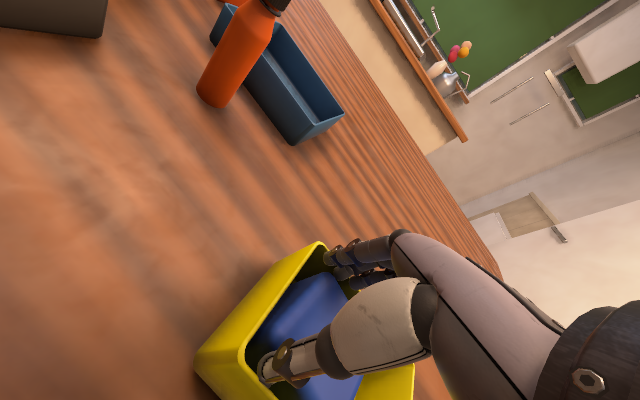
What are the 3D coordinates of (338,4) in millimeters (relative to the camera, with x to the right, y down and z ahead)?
(136, -1434, 1695)

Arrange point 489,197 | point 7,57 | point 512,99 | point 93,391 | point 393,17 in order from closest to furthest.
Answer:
point 93,391, point 7,57, point 393,17, point 512,99, point 489,197

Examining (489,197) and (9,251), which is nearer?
(9,251)

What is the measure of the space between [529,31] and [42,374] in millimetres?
3779

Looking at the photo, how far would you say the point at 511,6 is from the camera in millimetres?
2409

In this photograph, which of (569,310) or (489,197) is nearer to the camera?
(569,310)

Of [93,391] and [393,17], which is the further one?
[393,17]

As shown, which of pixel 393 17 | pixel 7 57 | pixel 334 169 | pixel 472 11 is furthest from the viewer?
pixel 472 11

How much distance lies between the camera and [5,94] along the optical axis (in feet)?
0.45

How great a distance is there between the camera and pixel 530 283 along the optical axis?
1700mm

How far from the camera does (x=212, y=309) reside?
0.536 feet

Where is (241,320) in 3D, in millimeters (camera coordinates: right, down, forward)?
(-47, 72, 139)

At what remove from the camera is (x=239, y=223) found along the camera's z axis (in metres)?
0.21

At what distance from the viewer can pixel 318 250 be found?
190 mm

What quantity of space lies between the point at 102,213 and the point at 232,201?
90 millimetres

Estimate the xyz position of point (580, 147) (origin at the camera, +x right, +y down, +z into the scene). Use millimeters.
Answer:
(3052, -615, 2707)

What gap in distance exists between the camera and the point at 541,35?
2.41m

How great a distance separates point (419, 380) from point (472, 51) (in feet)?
11.45

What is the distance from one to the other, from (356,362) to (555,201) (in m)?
3.36

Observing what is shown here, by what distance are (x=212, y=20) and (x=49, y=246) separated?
1.148ft

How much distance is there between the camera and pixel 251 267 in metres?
0.20

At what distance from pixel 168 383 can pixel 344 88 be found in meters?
0.67

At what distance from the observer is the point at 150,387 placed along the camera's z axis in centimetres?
12.5
